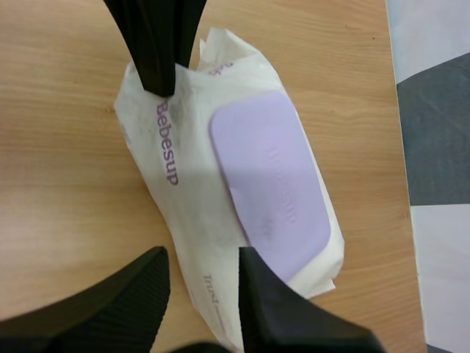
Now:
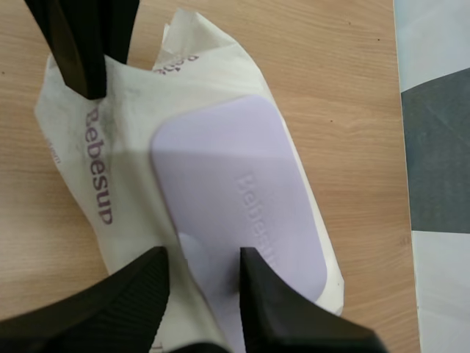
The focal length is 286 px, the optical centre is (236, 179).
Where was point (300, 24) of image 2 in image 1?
[302, 30]
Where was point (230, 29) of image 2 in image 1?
[243, 37]
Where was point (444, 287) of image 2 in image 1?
[439, 253]
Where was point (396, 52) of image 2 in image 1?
[390, 48]
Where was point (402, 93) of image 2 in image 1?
[397, 85]
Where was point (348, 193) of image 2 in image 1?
[349, 172]
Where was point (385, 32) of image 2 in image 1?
[380, 31]
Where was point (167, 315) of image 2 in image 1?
[207, 245]
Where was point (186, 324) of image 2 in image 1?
[220, 251]
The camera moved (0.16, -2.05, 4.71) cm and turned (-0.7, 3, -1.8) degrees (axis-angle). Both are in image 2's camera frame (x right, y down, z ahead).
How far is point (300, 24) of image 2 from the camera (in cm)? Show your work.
In image 1: (302, 30)
Lens distortion: small
With the camera's turn undone = (302, 30) rotated by (0.7, -3, 1.8) degrees = (291, 29)
Parallax in x = 291 - 300 = -9 px, too small to triangulate
Depth ≈ 26.1 cm
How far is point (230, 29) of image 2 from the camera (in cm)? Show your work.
In image 1: (243, 37)
Lens distortion: small
With the camera's turn undone = (243, 37) rotated by (0.7, -3, 1.8) degrees = (233, 33)
Parallax in y = 33 - 29 = 4 px, too small to triangulate
Depth ≈ 22.9 cm
